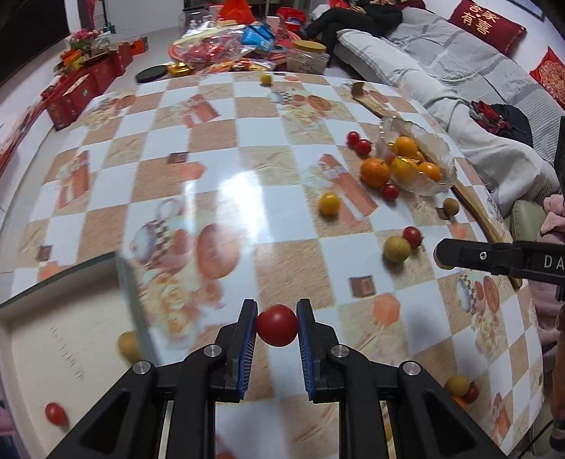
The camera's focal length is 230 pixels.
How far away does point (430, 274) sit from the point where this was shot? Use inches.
Maybe 9 inches.
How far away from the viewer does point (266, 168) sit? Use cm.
About 26 centimeters from the camera.
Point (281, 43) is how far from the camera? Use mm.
About 843 millimeters from the camera.
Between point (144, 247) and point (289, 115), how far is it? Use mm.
Approximately 267 millimeters.
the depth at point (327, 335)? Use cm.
I'd say 9 centimeters.
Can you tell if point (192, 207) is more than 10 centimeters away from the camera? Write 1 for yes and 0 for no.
1
